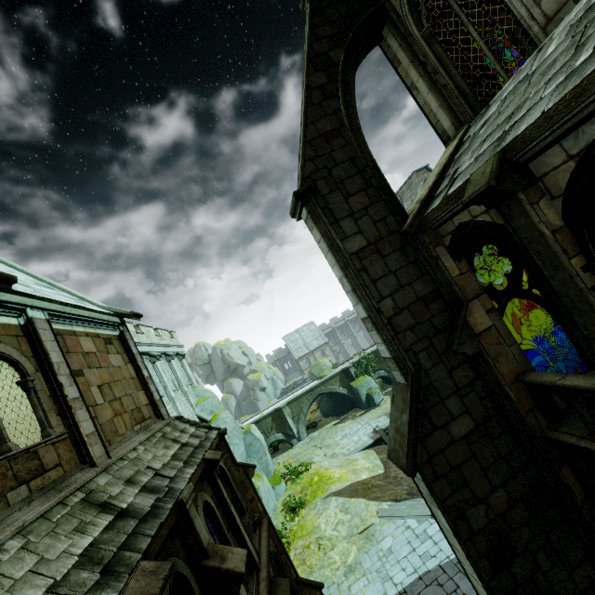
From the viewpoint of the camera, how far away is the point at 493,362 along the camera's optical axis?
21.7 ft

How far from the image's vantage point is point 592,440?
18.4 feet

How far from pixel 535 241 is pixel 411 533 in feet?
52.7

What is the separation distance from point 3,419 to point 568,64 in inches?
657

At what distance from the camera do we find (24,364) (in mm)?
6039

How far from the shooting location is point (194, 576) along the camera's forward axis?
5867 millimetres

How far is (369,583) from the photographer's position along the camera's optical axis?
1327 cm

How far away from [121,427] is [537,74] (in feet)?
39.0

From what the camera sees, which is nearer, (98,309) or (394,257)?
(394,257)

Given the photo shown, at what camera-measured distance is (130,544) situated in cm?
467

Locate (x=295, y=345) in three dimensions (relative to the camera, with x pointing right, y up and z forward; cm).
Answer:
(-55, -1130, 7019)

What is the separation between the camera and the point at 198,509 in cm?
734

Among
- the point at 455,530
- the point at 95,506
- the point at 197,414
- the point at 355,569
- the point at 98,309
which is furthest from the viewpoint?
the point at 197,414

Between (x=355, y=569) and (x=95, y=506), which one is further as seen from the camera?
(x=355, y=569)

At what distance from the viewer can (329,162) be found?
7332mm

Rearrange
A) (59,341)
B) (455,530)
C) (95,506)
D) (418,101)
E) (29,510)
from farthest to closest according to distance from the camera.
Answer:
1. (418,101)
2. (59,341)
3. (455,530)
4. (95,506)
5. (29,510)

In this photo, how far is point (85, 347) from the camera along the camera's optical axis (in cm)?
844

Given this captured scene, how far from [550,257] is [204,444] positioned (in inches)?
400

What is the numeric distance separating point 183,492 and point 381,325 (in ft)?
18.7

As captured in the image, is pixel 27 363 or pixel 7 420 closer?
pixel 27 363

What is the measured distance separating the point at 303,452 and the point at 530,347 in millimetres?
23015

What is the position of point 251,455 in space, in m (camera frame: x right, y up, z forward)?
(-3.71, -12.71, 24.00)

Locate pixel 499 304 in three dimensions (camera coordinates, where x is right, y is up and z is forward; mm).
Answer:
(5177, -179, 7617)
